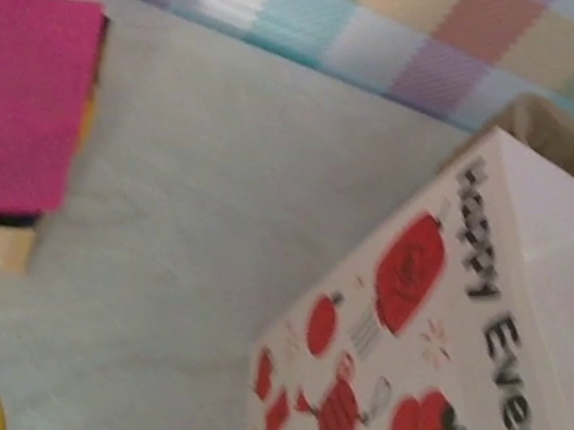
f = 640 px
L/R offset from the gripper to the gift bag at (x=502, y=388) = right 7 centimetres
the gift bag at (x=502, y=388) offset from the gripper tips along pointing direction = 10 centimetres
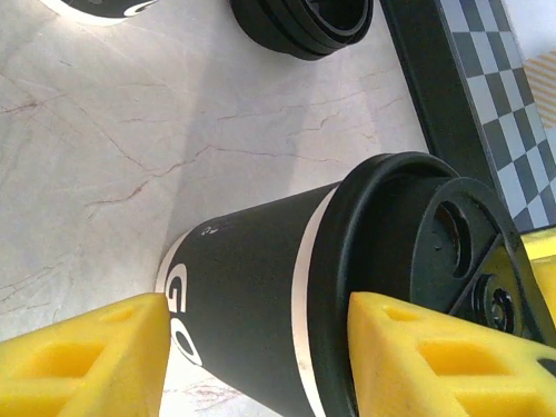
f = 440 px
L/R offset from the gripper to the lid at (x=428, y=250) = right 4 centimetres
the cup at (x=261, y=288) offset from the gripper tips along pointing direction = 2 centimetres
